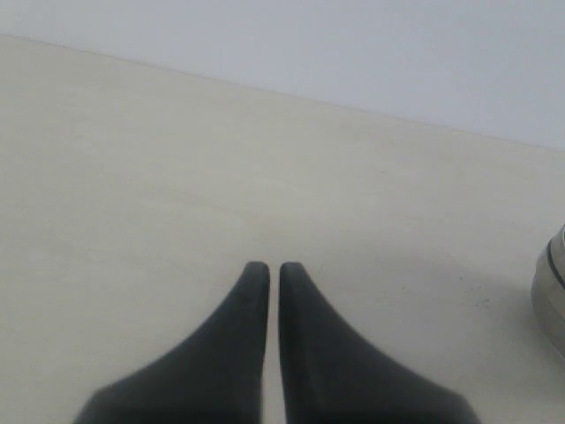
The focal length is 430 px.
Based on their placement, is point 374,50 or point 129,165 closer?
point 129,165

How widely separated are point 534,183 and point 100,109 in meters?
0.574

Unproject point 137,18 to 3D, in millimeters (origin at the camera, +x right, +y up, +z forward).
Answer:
(-205, 248, 627)

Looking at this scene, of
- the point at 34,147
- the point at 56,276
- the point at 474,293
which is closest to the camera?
the point at 56,276

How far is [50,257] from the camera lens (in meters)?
0.344

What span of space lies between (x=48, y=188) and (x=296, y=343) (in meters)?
0.398

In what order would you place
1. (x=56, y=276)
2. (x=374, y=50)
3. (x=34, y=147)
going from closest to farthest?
1. (x=56, y=276)
2. (x=34, y=147)
3. (x=374, y=50)

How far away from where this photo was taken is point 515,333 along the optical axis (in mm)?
372

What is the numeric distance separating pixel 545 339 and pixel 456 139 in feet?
1.178

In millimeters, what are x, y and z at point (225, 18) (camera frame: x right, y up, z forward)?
(-78, 246, 618)

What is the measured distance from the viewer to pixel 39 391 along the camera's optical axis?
264mm

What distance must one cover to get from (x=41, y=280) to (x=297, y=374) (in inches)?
12.53

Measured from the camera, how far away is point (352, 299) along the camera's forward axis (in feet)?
1.206

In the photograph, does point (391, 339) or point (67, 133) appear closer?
point (391, 339)

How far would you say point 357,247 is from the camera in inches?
16.60

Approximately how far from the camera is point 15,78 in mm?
566

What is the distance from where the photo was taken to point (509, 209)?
1.731ft

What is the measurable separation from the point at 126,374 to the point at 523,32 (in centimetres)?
63.0

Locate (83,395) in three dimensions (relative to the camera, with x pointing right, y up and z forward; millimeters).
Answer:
(-120, -123, 267)

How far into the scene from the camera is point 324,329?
3.19 inches

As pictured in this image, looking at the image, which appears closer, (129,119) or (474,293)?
(474,293)

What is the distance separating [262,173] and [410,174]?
194 millimetres

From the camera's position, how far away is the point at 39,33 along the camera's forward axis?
2.147 feet
